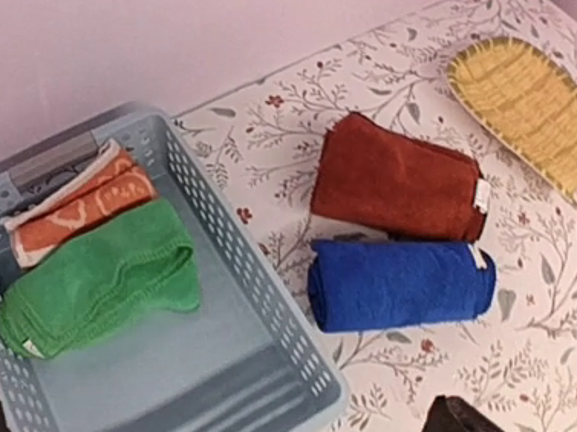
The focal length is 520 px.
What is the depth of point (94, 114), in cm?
49.1
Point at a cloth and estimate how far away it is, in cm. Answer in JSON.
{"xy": [363, 285], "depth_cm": 37.6}
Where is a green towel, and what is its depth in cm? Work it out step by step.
Location: (129, 267)
Opposite edges: (78, 236), (110, 332)
Apparent span = sqrt((110 - 78)^2 + (332 - 236)^2) = 101 px
Physical span ≈ 7.9 cm
Depth = focal length * physical span / apparent span = 520 * 7.9 / 101 = 40.7 cm
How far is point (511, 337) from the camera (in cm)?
39.2
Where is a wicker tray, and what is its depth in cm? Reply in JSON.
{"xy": [516, 91], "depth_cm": 54.5}
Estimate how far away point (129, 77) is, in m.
0.483
